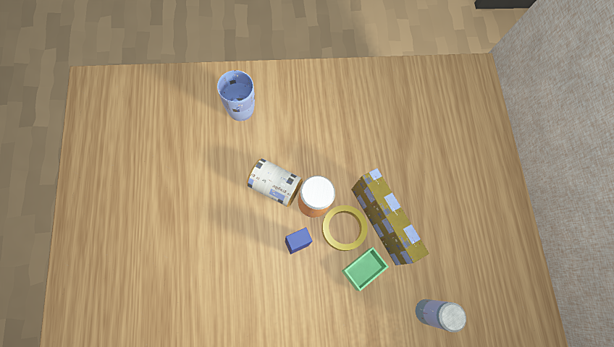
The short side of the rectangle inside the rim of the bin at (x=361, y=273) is 4.6 cm.
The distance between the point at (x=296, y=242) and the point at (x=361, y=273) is 19.7 cm.
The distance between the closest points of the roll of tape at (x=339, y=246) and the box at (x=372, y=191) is 1.3 cm.
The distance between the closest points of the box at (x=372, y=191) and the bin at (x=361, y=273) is 2.7 cm.
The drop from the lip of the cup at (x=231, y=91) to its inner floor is 11.2 cm.
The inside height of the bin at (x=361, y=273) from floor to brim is 3.8 cm.
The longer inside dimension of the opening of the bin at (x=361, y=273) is 7.5 cm.
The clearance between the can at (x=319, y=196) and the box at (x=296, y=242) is 4.1 cm.
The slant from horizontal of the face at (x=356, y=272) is 0 deg.
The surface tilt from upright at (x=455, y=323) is 90 deg.
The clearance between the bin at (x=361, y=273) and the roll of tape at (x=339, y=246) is 2.0 cm.
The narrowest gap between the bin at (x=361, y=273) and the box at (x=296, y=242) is 9.2 cm.
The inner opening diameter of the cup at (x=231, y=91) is 7.6 cm.
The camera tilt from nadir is 17 deg.
